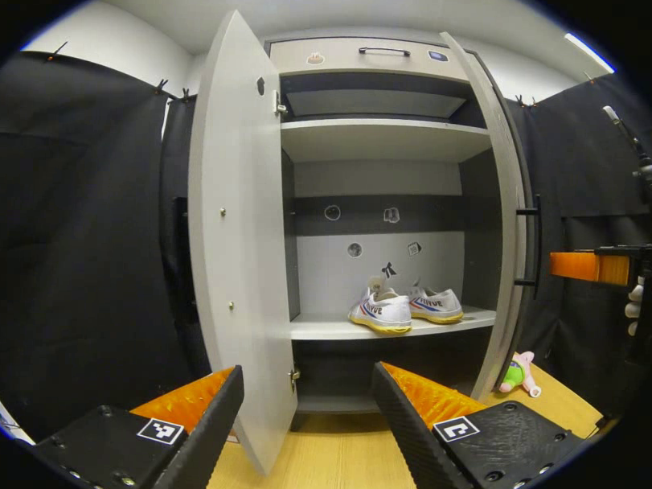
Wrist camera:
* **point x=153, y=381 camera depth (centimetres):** 70
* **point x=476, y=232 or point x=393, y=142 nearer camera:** point x=393, y=142
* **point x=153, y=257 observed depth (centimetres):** 80
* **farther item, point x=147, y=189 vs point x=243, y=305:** point x=147, y=189
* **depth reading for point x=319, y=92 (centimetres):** 50
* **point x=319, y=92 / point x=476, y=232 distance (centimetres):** 56
